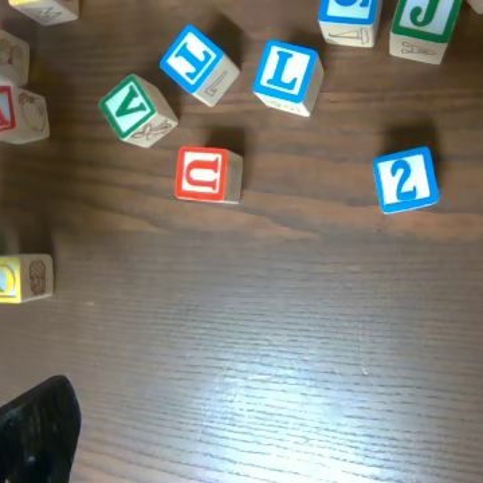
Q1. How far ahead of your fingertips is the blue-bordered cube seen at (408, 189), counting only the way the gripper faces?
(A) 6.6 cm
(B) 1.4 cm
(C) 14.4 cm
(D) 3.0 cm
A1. (C)

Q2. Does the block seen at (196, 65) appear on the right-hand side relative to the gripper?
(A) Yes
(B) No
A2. (B)

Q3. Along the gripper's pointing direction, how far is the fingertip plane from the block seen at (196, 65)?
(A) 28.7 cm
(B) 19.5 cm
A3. (B)

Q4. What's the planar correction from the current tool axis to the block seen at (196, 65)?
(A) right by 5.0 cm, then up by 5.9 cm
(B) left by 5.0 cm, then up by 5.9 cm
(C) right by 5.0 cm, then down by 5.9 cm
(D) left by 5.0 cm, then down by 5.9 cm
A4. (B)

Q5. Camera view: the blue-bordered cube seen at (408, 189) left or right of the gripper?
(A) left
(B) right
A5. (B)

